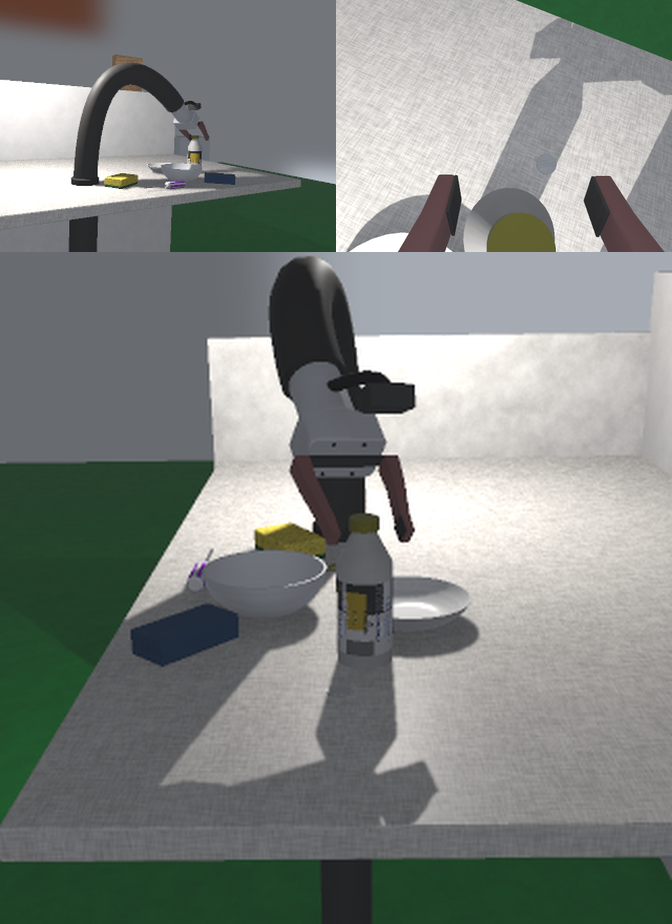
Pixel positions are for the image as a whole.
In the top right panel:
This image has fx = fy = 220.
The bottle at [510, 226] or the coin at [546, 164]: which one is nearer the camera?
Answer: bottle
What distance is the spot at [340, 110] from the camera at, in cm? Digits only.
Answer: 26.5
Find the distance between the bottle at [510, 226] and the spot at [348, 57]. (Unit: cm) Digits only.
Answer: 31.6
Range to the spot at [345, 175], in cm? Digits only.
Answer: 24.1
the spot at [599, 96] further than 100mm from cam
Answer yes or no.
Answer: Yes.
